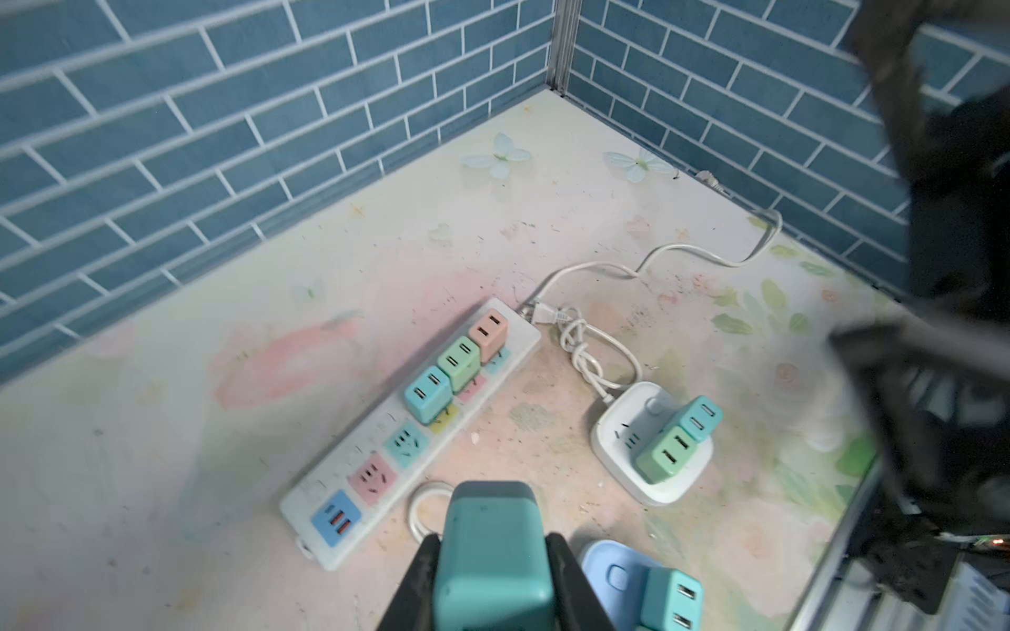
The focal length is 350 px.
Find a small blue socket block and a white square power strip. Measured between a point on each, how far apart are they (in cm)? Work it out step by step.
Small blue socket block: pixel (492, 577), depth ≈ 7.3 cm
White square power strip: pixel (633, 421), depth ≈ 36.6 cm
Difference across the image ≈ 14.9 cm
Depth difference = 36.6 - 7.3 = 29.3 cm
Total distance = sqrt(difference across the image^2 + depth difference^2) = sqrt(14.9^2 + 29.3^2) = 32.9 cm
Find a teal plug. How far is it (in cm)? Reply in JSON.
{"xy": [699, 417], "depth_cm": 32.1}
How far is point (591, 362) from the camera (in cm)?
42.8
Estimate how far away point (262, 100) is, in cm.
43.0
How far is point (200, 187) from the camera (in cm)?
43.8
